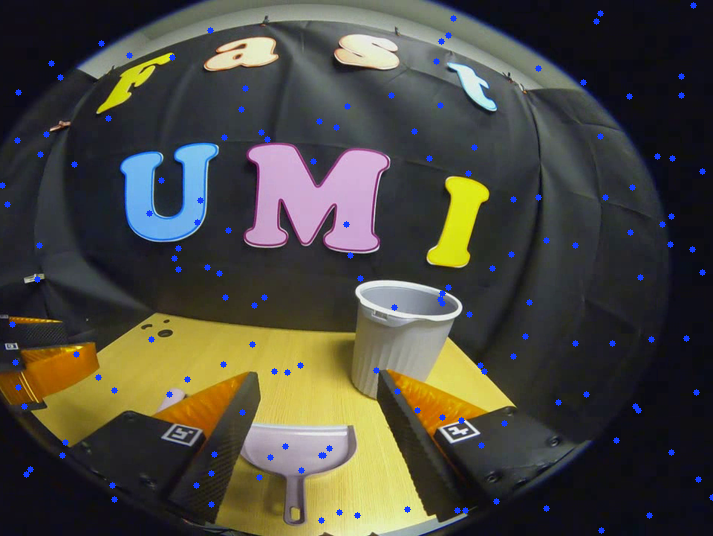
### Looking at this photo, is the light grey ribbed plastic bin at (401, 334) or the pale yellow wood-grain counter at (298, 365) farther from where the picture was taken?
the pale yellow wood-grain counter

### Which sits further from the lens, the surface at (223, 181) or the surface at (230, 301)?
the surface at (230, 301)

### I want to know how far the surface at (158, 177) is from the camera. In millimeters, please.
roughly 411 millimeters

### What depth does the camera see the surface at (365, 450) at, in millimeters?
roughly 298 millimeters

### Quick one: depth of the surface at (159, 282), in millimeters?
roughly 519 millimeters

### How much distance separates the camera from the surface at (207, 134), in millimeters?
roughly 406 millimeters

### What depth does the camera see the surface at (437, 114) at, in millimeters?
roughly 486 millimeters

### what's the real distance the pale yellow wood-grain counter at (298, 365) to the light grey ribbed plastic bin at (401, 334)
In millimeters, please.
roughly 299 millimeters

